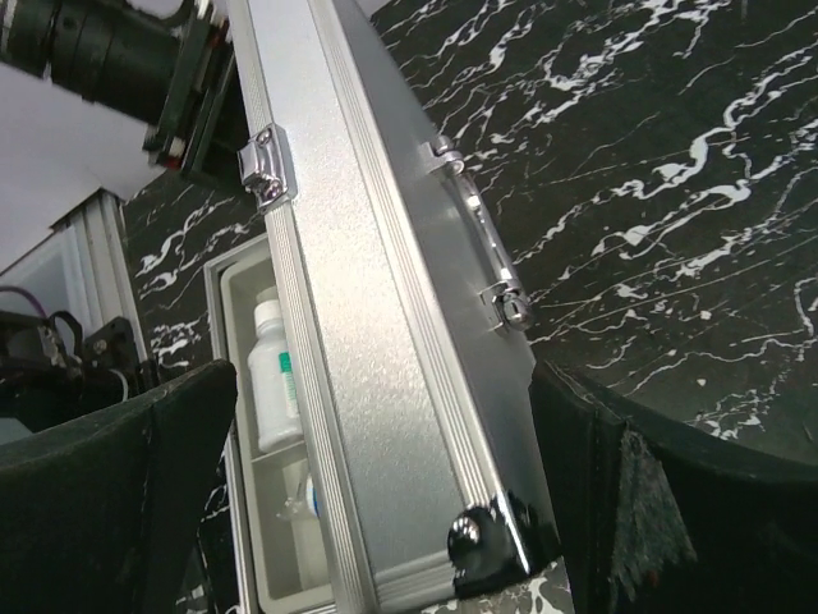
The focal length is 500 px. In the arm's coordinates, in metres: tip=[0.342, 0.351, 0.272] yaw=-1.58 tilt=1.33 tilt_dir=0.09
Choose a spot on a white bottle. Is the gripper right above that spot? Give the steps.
White bottle: at (276, 416)
Spot straight below the gripper: (382, 368)
Error right in the image ≈ -0.125 m
Error up in the image ≈ 0.024 m, after correcting for the viewing angle (in raw pixels, the point is below the landing spot)
Image right, in the arm's axes = (cos(yaw), sin(yaw)) = (cos(-1.58), sin(-1.58)) = (-0.009, -1.000)
Image up, in the arm's axes = (-sin(yaw), cos(yaw)) = (1.000, -0.009)
Move = error right × image right + error up × image up = -0.125 × (-0.009, -1.000) + 0.024 × (1.000, -0.009) = (0.025, 0.125) m
Goal = tip + move = (0.342, 0.351) + (0.025, 0.125) = (0.367, 0.476) m
Distance to move = √(0.025² + 0.125²) = 0.127 m
Lined up (within 0.02 m)? 0.127 ≥ 0.02, so no
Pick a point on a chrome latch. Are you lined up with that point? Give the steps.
Chrome latch: at (260, 156)
Spot straight below the gripper: (382, 368)
Error right in the image ≈ -0.028 m
Error up in the image ≈ 0.061 m
Image right, in the arm's axes = (cos(yaw), sin(yaw)) = (cos(-1.58), sin(-1.58)) = (-0.009, -1.000)
Image up, in the arm's axes = (-sin(yaw), cos(yaw)) = (1.000, -0.009)
Move = error right × image right + error up × image up = -0.028 × (-0.009, -1.000) + 0.061 × (1.000, -0.009) = (0.061, 0.027) m
Goal = tip + move = (0.342, 0.351) + (0.061, 0.027) = (0.403, 0.378) m
Distance to move = √(0.061² + 0.027²) = 0.067 m
Lined up (within 0.02 m)? 0.067 ≥ 0.02, so no
